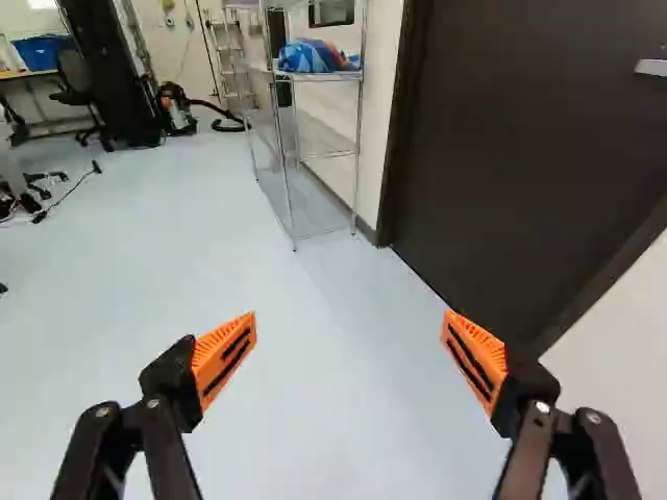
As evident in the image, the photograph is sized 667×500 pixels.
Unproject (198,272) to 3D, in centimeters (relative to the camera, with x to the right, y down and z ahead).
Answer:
(-76.4, 6.0, 130.9)

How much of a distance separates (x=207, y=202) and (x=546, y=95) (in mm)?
2035

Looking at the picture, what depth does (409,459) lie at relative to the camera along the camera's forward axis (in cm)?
71.0

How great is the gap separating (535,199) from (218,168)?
8.670 feet

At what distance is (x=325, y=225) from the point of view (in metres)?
1.639

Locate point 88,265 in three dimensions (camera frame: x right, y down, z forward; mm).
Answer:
(-1430, 23, 1361)

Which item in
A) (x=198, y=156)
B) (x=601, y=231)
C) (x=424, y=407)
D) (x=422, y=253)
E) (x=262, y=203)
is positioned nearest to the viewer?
(x=601, y=231)

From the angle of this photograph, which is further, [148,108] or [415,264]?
[148,108]

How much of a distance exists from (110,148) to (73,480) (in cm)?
426.5

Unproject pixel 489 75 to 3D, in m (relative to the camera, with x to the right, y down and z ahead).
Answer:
(0.407, -0.516, 0.677)

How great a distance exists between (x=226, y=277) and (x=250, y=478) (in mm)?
870

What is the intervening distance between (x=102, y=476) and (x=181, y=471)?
0.031 metres

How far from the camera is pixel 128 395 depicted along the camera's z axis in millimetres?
831

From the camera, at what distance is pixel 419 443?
74.2 cm

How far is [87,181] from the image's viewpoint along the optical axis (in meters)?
2.268

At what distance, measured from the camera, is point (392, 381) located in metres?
0.884

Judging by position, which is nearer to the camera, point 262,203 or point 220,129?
point 262,203

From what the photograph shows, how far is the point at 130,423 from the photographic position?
10.0 cm

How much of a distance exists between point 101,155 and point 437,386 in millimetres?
4061

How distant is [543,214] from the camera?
2.198 feet

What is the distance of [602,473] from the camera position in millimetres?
77

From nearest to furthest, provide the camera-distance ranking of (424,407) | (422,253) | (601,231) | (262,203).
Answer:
1. (601,231)
2. (424,407)
3. (422,253)
4. (262,203)

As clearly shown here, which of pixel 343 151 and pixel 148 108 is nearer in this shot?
pixel 343 151
